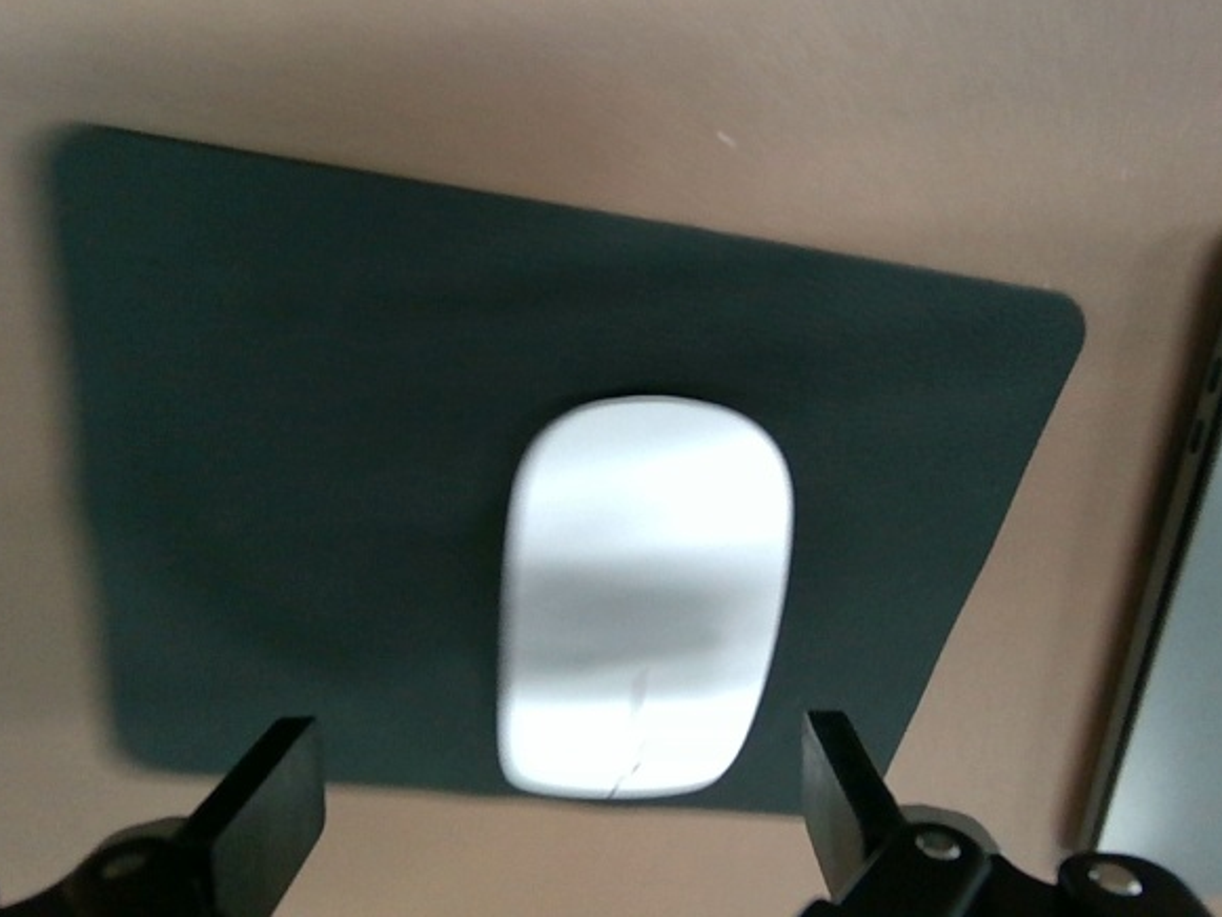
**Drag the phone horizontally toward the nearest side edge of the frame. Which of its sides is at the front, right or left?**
right

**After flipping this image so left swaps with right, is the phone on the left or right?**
left

